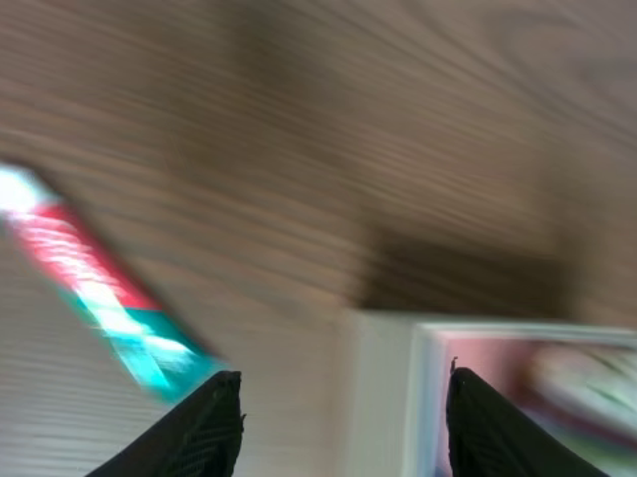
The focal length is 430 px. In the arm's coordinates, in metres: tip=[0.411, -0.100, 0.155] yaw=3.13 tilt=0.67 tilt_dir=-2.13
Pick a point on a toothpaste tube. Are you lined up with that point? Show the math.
Toothpaste tube: pixel (167, 363)
Where the gripper would land if lowered straight down: (223, 325)
Offset right in the image ≈ -0.029 m
Offset up in the image ≈ -0.018 m
Image right, in the arm's axes = (cos(yaw), sin(yaw)) = (cos(3.13), sin(3.13)) = (-1.000, 0.012)
Image up, in the arm's axes = (-sin(yaw), cos(yaw)) = (-0.012, -1.000)
Move = offset right × image right + offset up × image up = -0.029 × (-1.000, 0.012) + (-0.018) × (-0.012, -1.000) = (0.029, 0.018) m
Goal = tip + move = (0.411, -0.100) + (0.029, 0.018) = (0.440, -0.082) m
Length of the move = √(0.029² + 0.018²) = 0.034 m
Lined up (within 0.02 m)? 0.034 ≥ 0.02, so no
